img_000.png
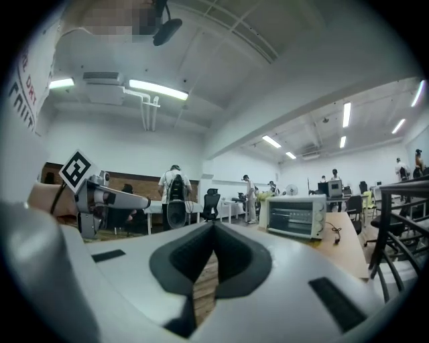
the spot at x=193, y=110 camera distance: 2.46 m
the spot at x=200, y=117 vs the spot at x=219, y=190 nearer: the spot at x=200, y=117
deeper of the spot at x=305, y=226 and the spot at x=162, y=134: the spot at x=162, y=134
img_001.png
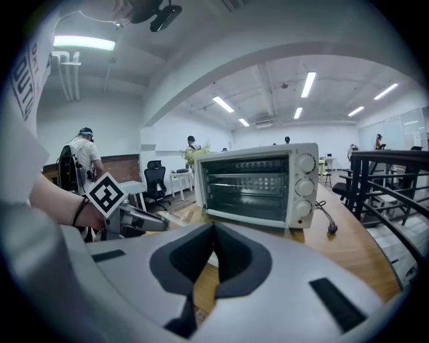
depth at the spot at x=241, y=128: 5.71 m
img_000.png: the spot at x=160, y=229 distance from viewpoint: 2.17 m
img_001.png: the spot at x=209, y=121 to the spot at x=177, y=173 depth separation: 1.47 m
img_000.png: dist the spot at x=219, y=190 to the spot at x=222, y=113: 2.41 m
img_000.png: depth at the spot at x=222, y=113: 2.40 m
